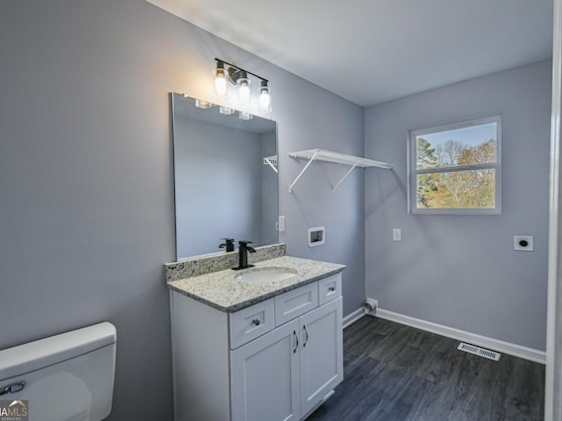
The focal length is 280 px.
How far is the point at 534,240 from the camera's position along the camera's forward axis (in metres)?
2.31

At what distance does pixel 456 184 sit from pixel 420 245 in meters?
0.70

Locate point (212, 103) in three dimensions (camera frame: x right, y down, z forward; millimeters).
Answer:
(-446, -698, 1835)

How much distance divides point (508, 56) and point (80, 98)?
292cm

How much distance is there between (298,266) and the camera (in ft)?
6.56

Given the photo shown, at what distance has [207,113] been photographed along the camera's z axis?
1.82 metres

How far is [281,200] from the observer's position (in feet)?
7.66

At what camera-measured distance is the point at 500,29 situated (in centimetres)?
184

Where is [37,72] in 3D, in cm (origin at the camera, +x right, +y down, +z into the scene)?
(-106, -60, 123)

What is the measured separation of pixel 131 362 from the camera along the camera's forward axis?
1.50m

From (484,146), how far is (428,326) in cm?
183

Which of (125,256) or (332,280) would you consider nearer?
(125,256)

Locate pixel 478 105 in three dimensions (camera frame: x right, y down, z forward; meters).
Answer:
(1.79, -0.96, 2.55)

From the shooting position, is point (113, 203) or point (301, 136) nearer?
point (113, 203)

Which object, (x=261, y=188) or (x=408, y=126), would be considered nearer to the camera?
(x=261, y=188)

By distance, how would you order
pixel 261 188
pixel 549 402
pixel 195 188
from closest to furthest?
pixel 549 402, pixel 195 188, pixel 261 188

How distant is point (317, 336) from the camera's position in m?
1.77

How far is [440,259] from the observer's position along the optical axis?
2.79 meters

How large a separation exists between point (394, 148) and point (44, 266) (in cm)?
307

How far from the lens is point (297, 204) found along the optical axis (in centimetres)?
247

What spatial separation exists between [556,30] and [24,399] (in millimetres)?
1740

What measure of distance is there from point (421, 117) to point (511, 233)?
1359 mm

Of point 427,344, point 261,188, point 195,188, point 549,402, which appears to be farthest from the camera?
point 427,344
